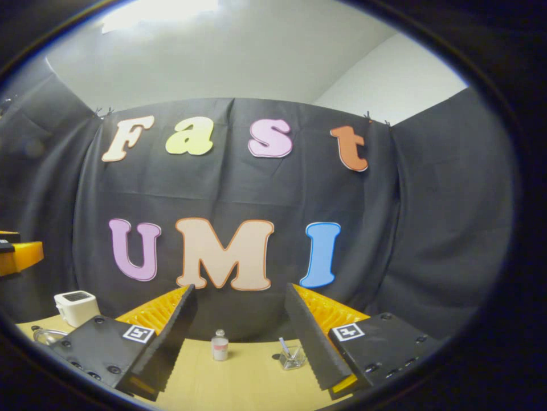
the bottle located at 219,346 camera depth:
41 cm.
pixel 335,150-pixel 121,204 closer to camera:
Pixel 121,204.
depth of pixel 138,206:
59 cm.
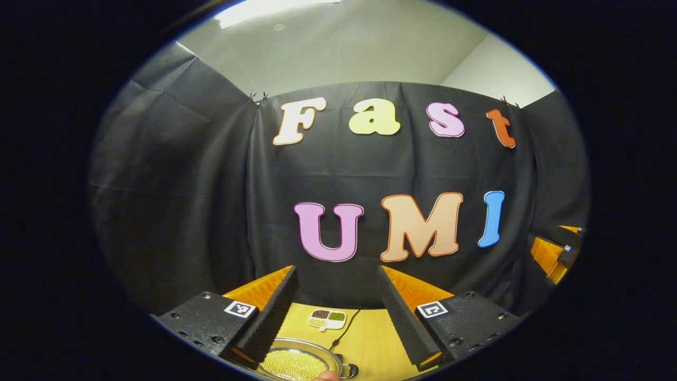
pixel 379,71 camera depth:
113 cm.
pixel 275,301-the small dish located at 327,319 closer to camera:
Pixel 275,301.
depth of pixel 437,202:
59 cm.
